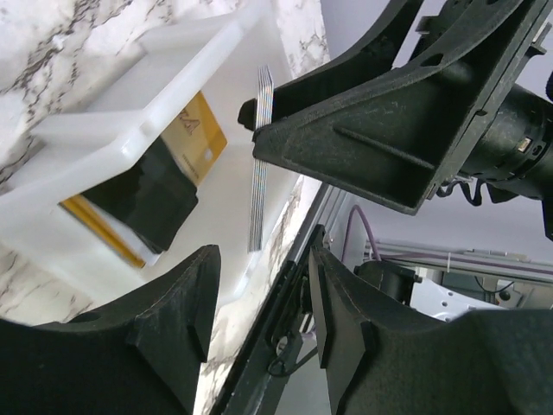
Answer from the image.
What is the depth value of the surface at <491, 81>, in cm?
Somewhere near 13.5 cm.

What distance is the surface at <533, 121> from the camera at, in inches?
Maybe 7.0 in.

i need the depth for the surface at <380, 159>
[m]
Maybe 0.157 m.

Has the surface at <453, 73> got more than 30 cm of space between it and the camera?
nope

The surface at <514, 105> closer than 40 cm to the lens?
yep

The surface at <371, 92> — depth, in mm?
139 mm.

